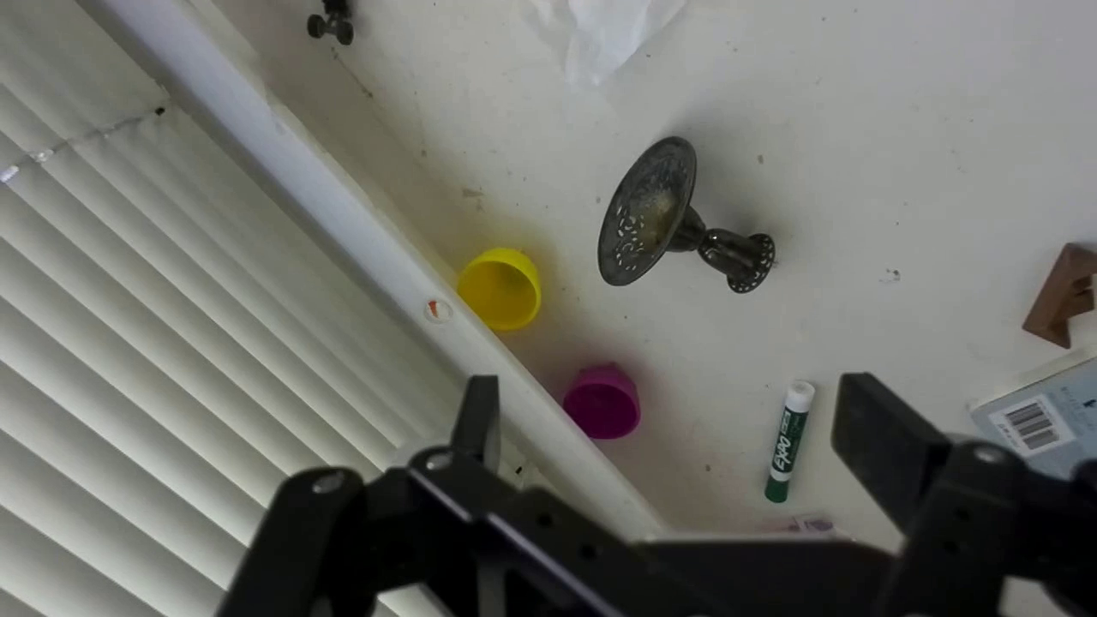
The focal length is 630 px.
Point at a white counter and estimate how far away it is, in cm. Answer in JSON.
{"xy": [857, 188], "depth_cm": 39.0}
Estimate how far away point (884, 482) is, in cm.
13.7
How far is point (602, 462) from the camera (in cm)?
46.2
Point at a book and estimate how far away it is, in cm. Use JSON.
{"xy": [1051, 419], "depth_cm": 43.6}
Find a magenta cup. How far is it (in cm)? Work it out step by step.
Position in the image: (602, 402)
Edges: (577, 373), (632, 431)
Apparent size = √((632 − 577)² + (431 − 373)²) = 80 px
Real size ≈ 6.3 cm
Distance from the camera = focal length × real size ÷ apparent size = 630 × 6.3 ÷ 80 = 49.6 cm
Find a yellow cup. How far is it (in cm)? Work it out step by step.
Position in the image: (500, 290)
Edges: (474, 258), (534, 318)
Apparent size = √((534 − 474)² + (318 − 258)²) = 85 px
Real size ≈ 6.1 cm
Distance from the camera = focal length × real size ÷ apparent size = 630 × 6.1 ÷ 85 = 45.2 cm
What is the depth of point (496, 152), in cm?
42.2
